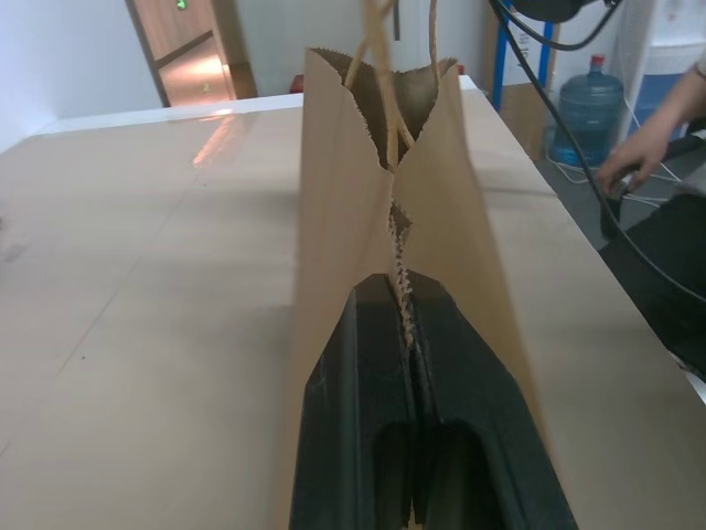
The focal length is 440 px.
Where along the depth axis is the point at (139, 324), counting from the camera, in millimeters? 304 millimeters
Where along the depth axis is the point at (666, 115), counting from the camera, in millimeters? 754 millimeters
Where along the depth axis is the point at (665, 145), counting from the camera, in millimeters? 765 millimeters
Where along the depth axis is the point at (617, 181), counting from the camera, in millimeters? 786 millimeters
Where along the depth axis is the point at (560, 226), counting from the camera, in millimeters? 333 millimeters
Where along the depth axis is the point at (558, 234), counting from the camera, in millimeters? 324 millimeters
